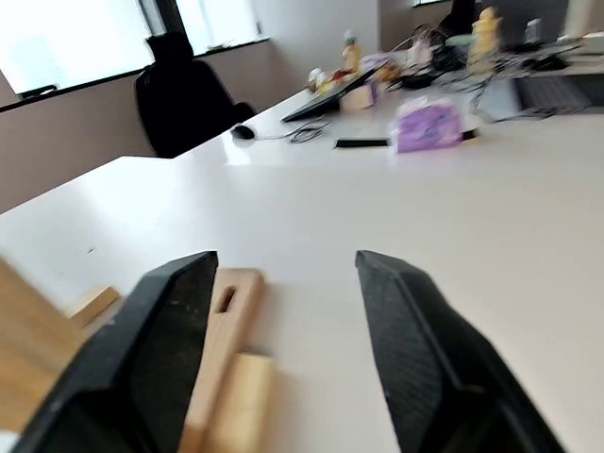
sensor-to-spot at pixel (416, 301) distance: 6.5 cm
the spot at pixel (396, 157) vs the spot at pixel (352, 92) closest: The spot at pixel (396, 157)
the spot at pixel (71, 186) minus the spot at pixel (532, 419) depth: 75.9 cm
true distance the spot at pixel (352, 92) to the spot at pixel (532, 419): 97.5 cm
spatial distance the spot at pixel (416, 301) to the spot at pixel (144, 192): 71.7 cm
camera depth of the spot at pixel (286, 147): 74.0 cm
